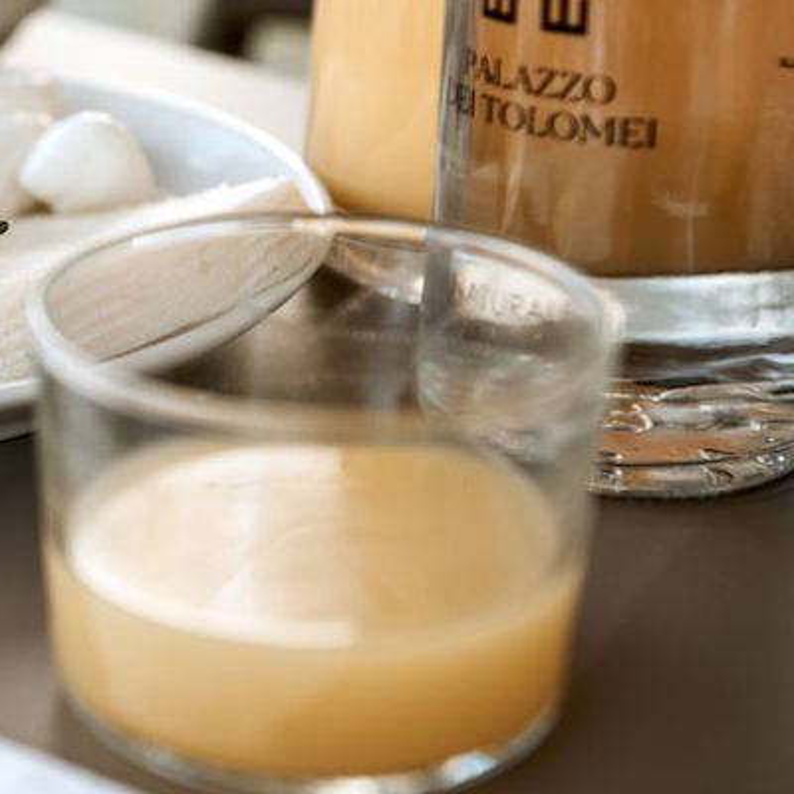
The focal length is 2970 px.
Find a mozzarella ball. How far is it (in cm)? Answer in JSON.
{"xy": [88, 165], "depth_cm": 67.6}
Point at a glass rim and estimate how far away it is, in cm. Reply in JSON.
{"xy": [274, 409], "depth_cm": 47.8}
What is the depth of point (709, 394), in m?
0.55
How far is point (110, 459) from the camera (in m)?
0.47
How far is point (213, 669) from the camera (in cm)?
45.9
